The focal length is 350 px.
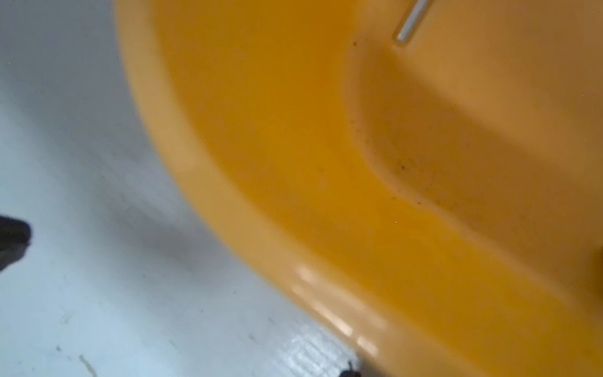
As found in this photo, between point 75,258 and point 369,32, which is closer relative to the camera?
point 369,32

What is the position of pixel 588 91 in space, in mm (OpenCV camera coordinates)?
(75, -24, 78)

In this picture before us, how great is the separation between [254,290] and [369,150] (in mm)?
52

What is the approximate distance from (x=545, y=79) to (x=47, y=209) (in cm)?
16.4

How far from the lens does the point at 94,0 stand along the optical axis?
0.141 m

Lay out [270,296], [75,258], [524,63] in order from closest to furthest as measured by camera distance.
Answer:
[524,63] < [270,296] < [75,258]

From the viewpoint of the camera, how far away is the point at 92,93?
13.8 cm

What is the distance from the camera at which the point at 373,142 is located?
0.098 meters

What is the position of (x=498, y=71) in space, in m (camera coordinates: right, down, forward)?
(0.054, -0.030, 0.087)

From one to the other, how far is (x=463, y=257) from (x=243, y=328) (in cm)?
6.8

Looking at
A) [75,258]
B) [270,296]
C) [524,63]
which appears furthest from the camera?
[75,258]

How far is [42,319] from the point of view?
0.138m

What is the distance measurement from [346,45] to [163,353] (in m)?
0.104

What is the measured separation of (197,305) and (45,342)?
58mm

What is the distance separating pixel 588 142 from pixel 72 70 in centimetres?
16.6

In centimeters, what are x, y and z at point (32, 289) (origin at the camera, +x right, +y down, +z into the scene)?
(-8.8, 3.2, 14.1)

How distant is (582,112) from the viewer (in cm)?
7.8

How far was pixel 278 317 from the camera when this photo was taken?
0.107m

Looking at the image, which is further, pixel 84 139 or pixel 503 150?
pixel 84 139

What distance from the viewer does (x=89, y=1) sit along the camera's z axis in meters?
0.142

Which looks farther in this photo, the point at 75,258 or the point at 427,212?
the point at 75,258

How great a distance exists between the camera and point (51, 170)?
14.2 cm

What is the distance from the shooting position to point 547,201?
80mm
